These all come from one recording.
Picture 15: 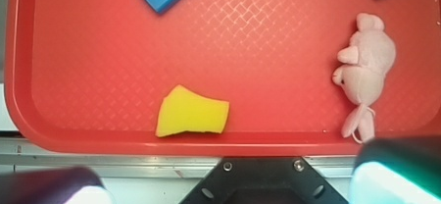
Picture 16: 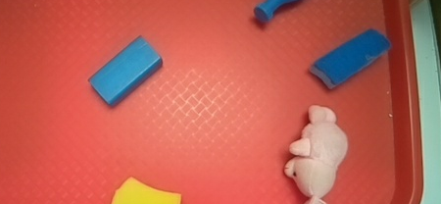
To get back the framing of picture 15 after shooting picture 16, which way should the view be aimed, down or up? down
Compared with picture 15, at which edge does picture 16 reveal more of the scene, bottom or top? top
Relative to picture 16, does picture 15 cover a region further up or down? down
